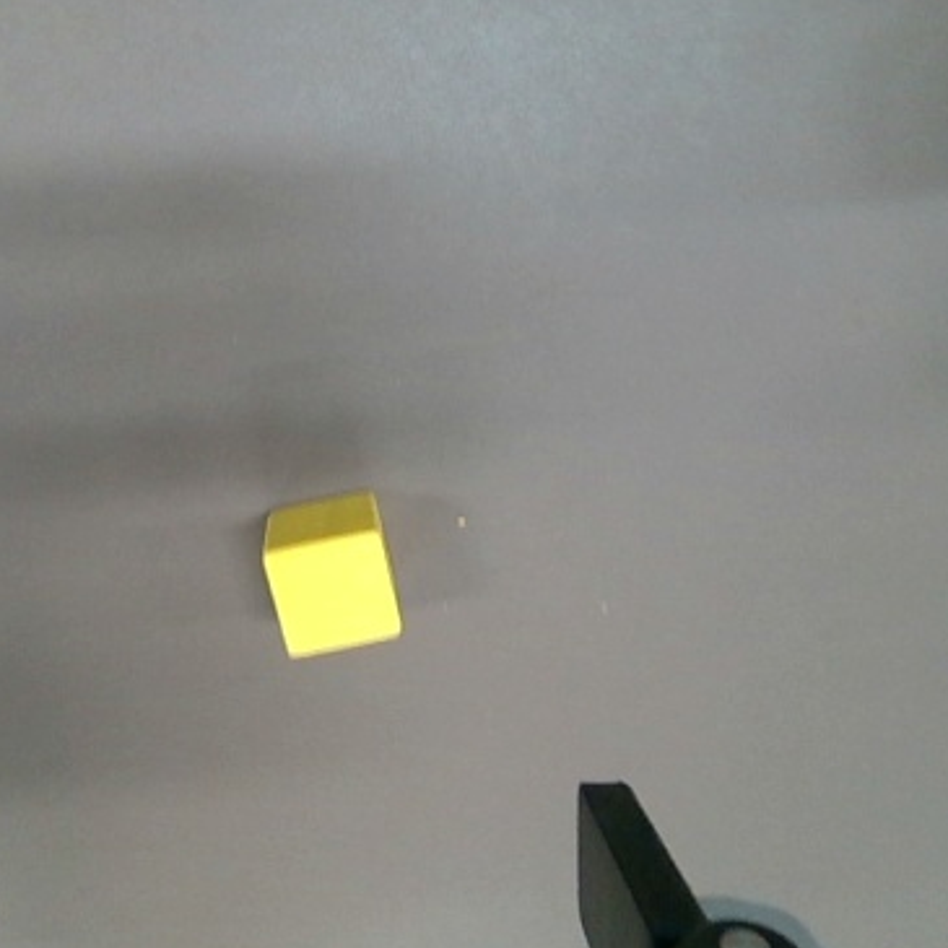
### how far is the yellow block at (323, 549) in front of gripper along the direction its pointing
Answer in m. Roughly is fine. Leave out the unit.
0.25

